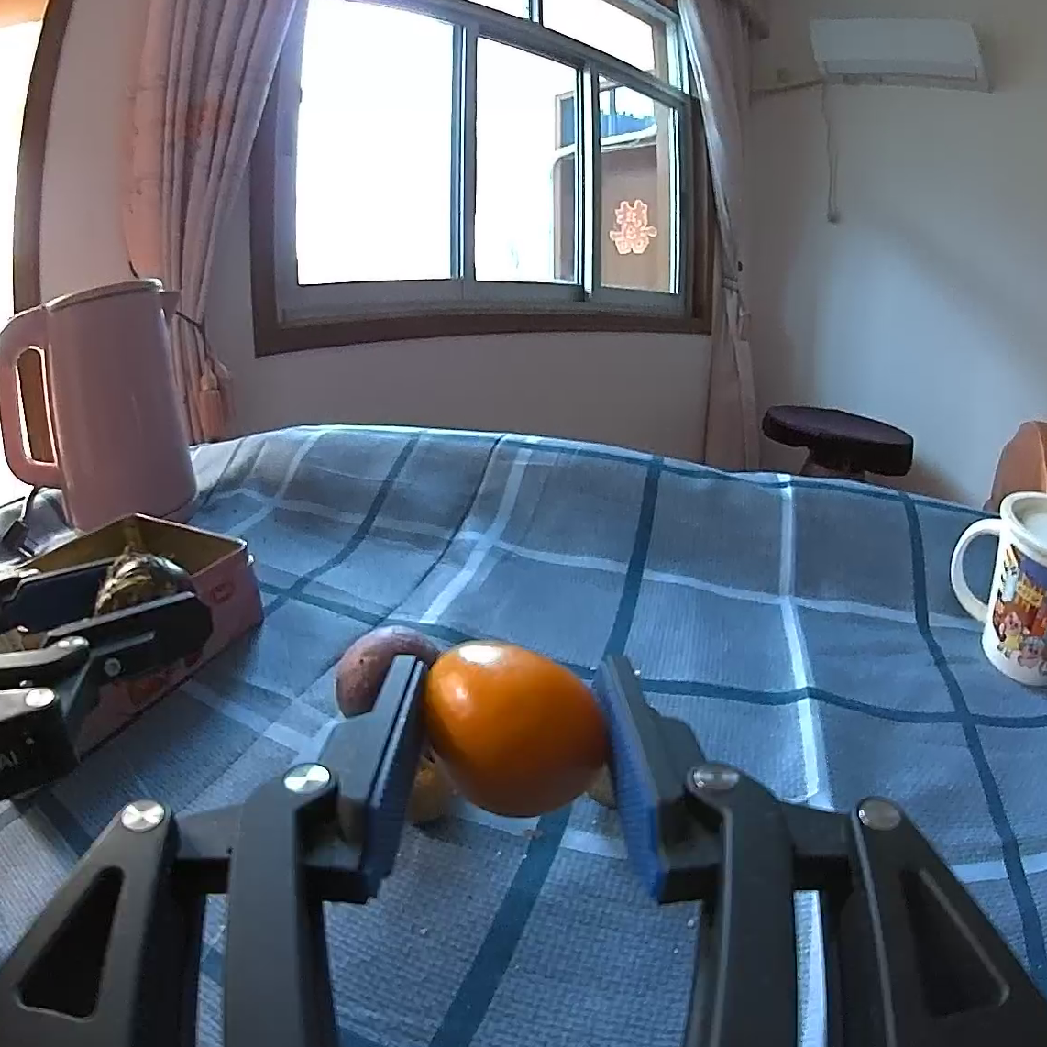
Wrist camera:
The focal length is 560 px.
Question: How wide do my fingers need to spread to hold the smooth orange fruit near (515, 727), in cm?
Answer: Roughly 3.1cm.

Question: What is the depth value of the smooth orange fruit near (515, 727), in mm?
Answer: About 96mm.

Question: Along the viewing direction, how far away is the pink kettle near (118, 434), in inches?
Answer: It's roughly 15.6in from the lens.

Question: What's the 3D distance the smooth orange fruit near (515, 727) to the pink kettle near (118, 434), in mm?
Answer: Best guess: 467mm.

